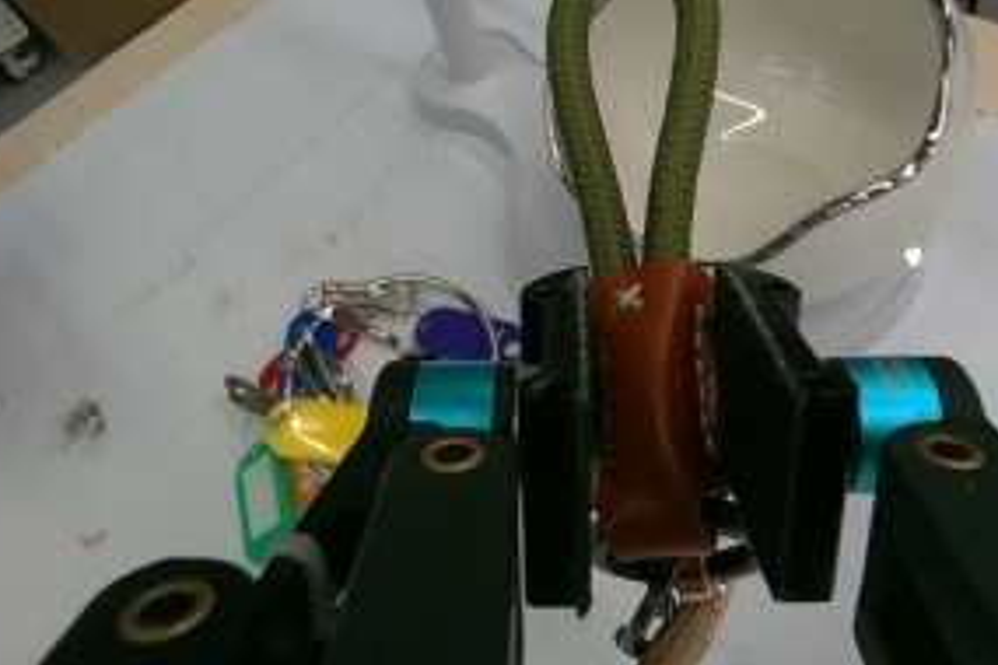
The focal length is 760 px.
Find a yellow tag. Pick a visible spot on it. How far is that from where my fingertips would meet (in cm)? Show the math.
Where the fingertips would meet: at (634, 347), depth ~ 11.2 cm
Yellow tag: at (313, 428), depth ~ 27.4 cm
Forward = object depth - fingertip depth = 27.4 - 11.2 = 16.2 cm
Right of the fingertips ~ -10.3 cm
Down from the fingertips ~ 3.9 cm
Straight-line distance = sqrt(forward**2 + right**2 + down**2) = sqrt(16.2**2 + (-10.3)**2 + 3.9**2) = 19.6 cm
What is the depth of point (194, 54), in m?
0.450
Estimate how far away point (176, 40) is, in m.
0.498
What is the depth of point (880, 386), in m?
0.078
